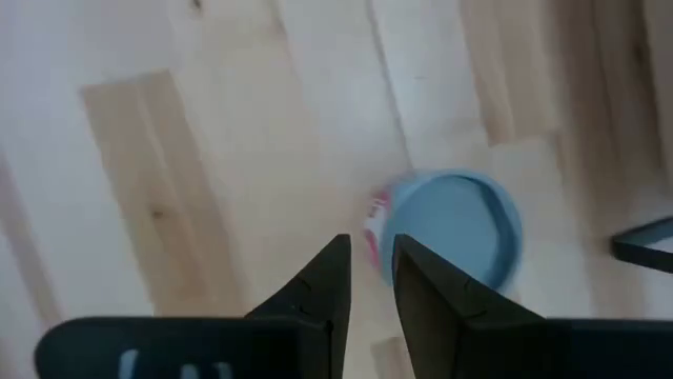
Pixel (x=473, y=351) is at a depth of 5.9 cm.
In camera coordinates, pixel (x=358, y=303) has a depth of 16.8 cm.
Relative to the camera, pixel (x=325, y=154) sits at a depth of 15.9 cm.
The distance from the camera to pixel (x=17, y=177) is 13.8 cm.
The estimated distance from pixel (x=453, y=225) to pixel (x=17, y=177) is 19.2 cm.
Pixel (x=296, y=118) appears at a camera distance of 15.6 cm.
